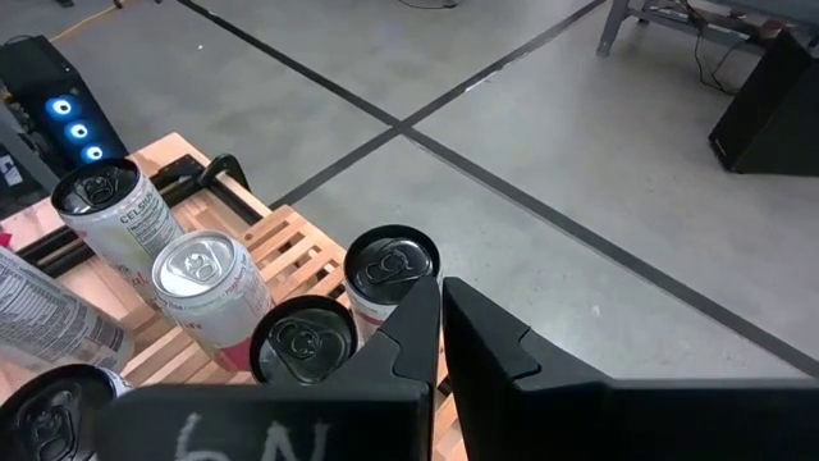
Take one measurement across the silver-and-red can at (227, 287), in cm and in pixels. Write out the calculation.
Physical span ~ 6.1 cm
Opposite edges: (187, 330), (252, 261)
Span in the image = sqrt((252 - 187)**2 + (330 - 261)**2) = 95 px
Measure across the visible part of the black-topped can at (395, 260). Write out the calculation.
Physical span ~ 5.6 cm
Opposite edges: (351, 297), (426, 235)
Span in the image = sqrt((426 - 351)**2 + (297 - 235)**2) = 97 px
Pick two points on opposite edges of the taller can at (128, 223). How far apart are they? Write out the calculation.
Physical span ~ 5.7 cm
Opposite edges: (98, 254), (159, 193)
Span in the image = sqrt((159 - 98)**2 + (254 - 193)**2) = 86 px
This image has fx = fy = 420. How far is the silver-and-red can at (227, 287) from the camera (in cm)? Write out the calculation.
Depth = focal length * physical span / span in the image = 420 * 6.1 / 95 = 27.0 cm
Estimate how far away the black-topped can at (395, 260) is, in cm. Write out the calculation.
Depth = focal length * physical span / span in the image = 420 * 5.6 / 97 = 24.2 cm
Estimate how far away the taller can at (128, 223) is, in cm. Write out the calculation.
Depth = focal length * physical span / span in the image = 420 * 5.7 / 86 = 27.8 cm
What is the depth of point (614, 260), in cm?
161.9
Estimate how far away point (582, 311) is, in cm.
148.4
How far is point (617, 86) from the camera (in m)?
2.38
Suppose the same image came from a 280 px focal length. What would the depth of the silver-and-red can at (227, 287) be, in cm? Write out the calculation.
Depth = focal length * physical span / span in the image = 280 * 6.1 / 95 = 18.0 cm
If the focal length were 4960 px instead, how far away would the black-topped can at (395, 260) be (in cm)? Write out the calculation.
Depth = focal length * physical span / span in the image = 4960 * 5.6 / 97 = 286.4 cm
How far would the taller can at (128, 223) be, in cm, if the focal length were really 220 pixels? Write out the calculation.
Depth = focal length * physical span / span in the image = 220 * 5.7 / 86 = 14.6 cm
